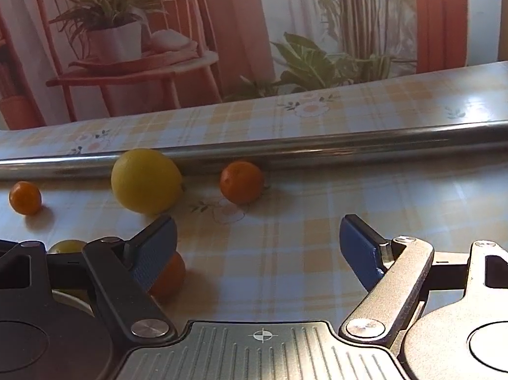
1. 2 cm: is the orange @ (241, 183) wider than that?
Yes.
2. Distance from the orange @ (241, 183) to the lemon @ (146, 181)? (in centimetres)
7.5 cm.
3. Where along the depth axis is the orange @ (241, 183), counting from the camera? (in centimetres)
28.3 cm.
